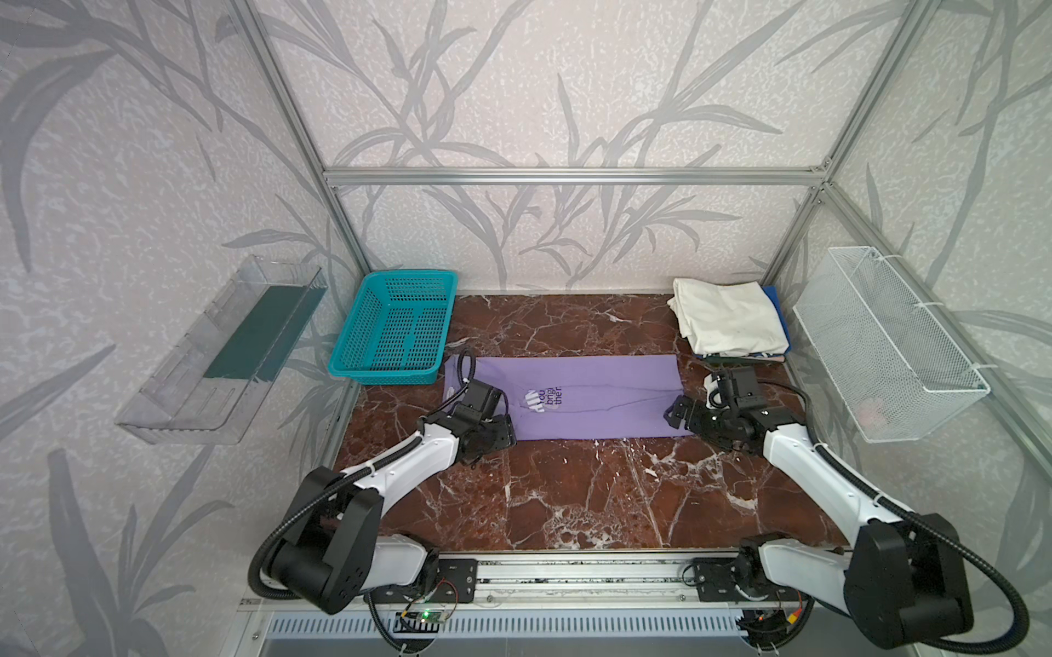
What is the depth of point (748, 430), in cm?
62.0
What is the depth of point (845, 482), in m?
0.485
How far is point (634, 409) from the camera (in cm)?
98.8
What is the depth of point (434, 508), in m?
0.840
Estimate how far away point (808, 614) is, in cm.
71.1
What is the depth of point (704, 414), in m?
0.778
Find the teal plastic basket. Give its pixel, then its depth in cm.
(397, 332), 114.3 cm
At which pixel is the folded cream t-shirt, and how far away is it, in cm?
(738, 318), 106.1 cm
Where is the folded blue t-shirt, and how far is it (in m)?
(772, 291), 1.203 m
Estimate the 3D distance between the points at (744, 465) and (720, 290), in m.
0.485
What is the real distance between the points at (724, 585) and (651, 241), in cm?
83.4
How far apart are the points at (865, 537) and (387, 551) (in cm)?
56.7
